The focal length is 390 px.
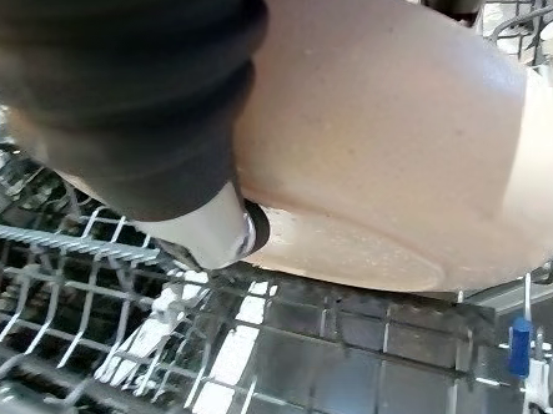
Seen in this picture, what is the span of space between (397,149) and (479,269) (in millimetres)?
47

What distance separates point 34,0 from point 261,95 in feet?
0.140

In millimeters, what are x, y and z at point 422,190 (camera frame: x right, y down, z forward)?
(32, -4, 85)

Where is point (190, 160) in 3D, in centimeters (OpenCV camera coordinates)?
(-1.5, -0.8, 7.1)

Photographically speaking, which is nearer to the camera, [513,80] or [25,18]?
[25,18]

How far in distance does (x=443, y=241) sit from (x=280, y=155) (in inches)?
1.78

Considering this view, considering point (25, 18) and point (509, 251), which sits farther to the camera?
point (509, 251)

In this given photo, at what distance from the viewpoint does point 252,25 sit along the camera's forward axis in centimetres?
6.2

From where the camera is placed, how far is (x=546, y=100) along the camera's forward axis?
0.085m

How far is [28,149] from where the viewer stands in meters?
0.071

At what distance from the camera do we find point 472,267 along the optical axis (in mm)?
102

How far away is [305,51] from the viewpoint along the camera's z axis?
7.8cm

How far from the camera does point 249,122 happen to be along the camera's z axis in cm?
8.5

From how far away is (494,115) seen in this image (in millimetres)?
79

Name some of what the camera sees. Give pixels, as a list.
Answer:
- beige plate (423,175)
- cutlery basket (38,237)

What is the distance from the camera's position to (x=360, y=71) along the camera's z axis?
3.04 inches
